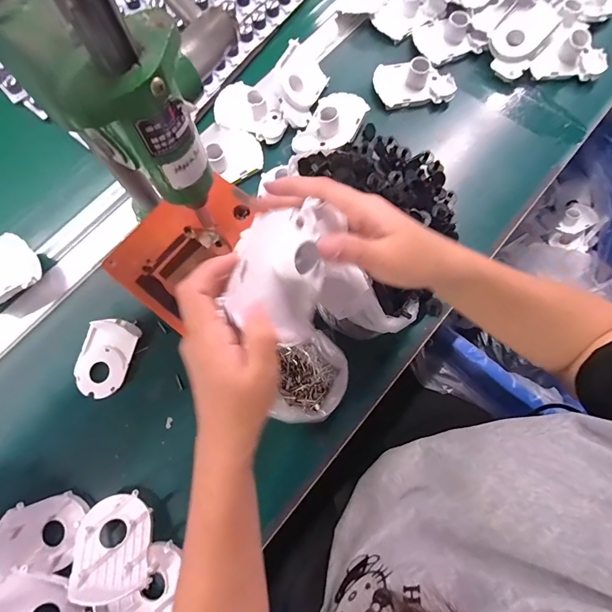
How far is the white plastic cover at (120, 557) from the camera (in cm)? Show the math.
Edges: (110, 496), (110, 603)
True size ≈ 9.9 cm
Apparent size = 603 - 496 = 107 px
Focal length ≈ 370 px
Distance = focal length × true size / apparent size = 370 × 9.9 / 107 = 34.2 cm
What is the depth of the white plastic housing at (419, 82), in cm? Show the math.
Edges: (373, 88), (454, 78)
True size ≈ 10.8 cm
Apparent size = √((454 - 373)² + (88 - 78)²) = 82 px
Distance = focal length × true size / apparent size = 370 × 10.8 / 82 = 48.7 cm
